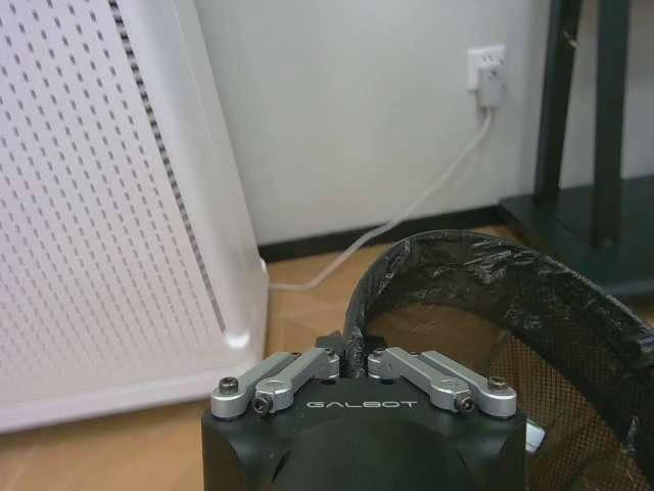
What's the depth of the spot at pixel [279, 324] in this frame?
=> 831 millimeters
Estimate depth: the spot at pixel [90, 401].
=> 591 millimeters
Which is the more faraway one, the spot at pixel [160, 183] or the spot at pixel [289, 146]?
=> the spot at pixel [289, 146]
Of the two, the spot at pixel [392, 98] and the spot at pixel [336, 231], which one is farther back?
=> the spot at pixel [336, 231]
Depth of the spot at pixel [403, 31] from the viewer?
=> 846 millimeters
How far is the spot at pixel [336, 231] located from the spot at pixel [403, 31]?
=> 480 millimeters
